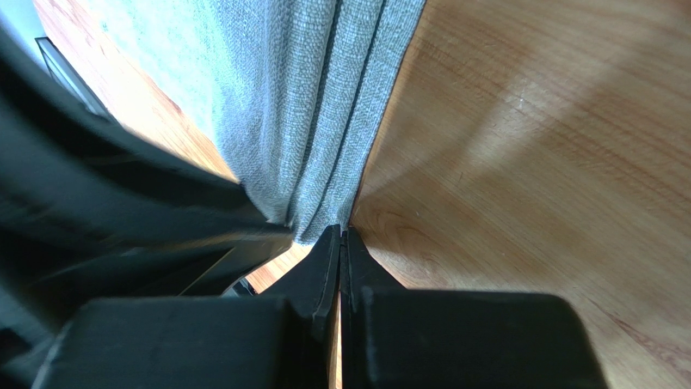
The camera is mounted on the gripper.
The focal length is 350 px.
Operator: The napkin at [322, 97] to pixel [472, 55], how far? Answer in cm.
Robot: 5.4 cm
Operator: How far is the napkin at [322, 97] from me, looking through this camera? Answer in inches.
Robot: 4.9 in
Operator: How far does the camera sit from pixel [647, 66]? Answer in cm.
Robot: 6.5 cm
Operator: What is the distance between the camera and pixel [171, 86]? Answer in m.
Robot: 0.217 m
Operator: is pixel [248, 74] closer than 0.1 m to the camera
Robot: no
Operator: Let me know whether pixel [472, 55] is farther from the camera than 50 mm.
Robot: yes
